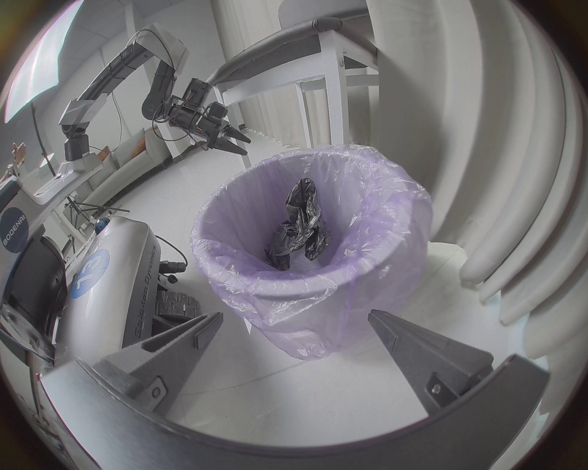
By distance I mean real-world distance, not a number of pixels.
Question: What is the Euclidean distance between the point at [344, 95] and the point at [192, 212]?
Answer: 75.6 cm

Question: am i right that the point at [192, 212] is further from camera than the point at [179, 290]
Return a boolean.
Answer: true

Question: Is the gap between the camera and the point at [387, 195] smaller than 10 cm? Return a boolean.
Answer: false

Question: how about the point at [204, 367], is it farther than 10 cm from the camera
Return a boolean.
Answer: true

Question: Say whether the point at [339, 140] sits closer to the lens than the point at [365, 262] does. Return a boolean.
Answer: false

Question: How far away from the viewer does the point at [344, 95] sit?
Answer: 19.4 cm

